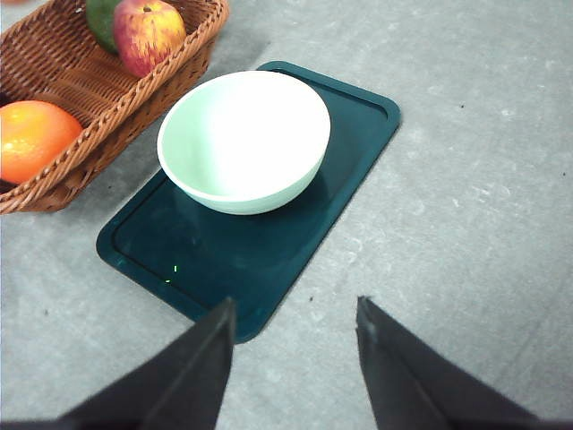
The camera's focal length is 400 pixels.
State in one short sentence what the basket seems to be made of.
The basket seems to be made of woven wicker.

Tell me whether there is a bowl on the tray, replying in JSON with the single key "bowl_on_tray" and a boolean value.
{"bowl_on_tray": true}

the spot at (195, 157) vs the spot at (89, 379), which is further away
That would be the spot at (195, 157).

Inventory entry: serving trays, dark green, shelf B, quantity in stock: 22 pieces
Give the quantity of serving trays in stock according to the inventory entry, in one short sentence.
There are 22 pieces in stock.

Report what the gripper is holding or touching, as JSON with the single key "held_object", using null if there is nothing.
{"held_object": null}

